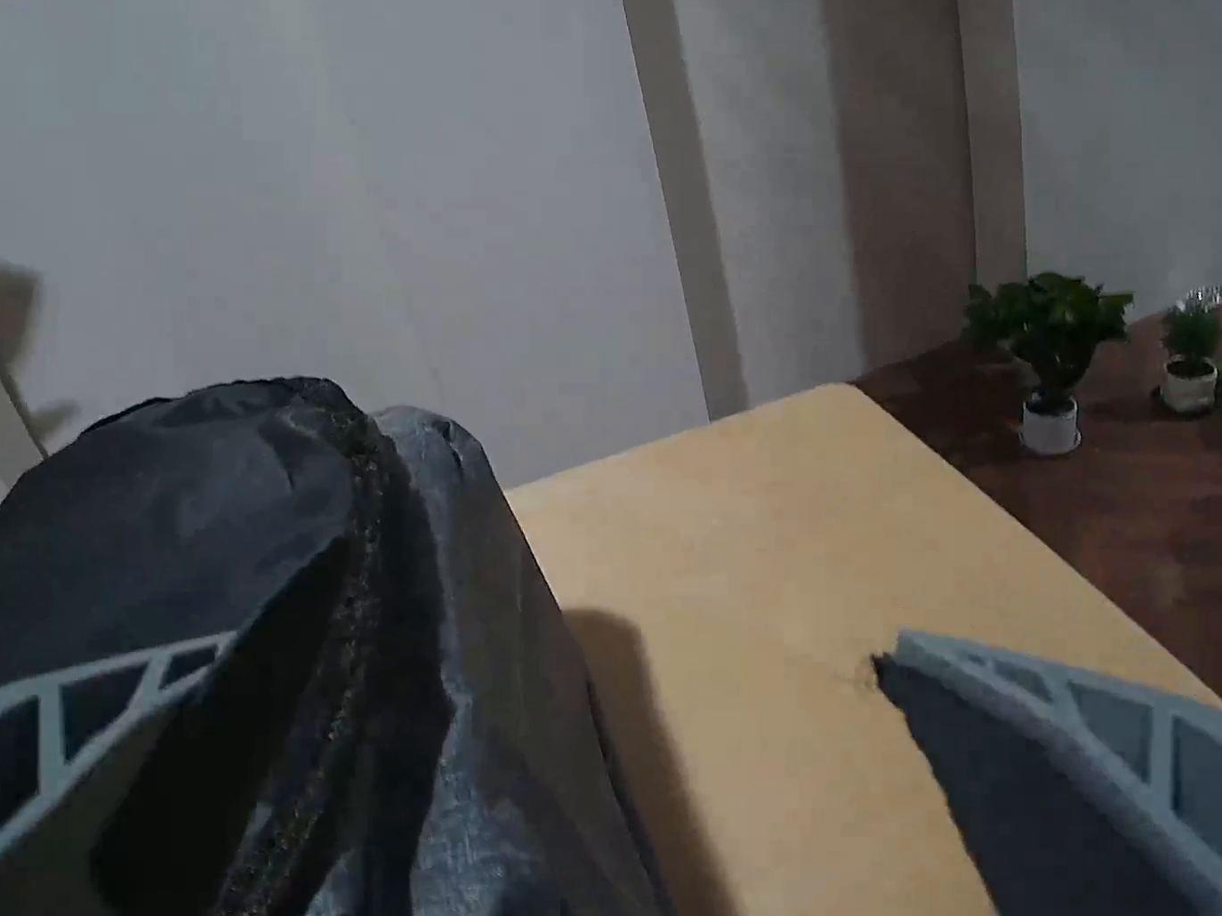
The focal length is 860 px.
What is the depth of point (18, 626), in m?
0.219
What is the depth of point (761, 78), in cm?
172.7
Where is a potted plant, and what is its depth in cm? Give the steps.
Location: (1193, 325)
Opposite edges: (1189, 415), (1193, 298)
Size in pixels = √((1193 - 1189)² + (415 - 298)²) = 117 px
True size ≈ 23.0 cm
Depth = focal length × true size / size in pixels = 860 × 23.0 / 117 = 169.1 cm
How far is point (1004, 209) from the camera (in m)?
1.847
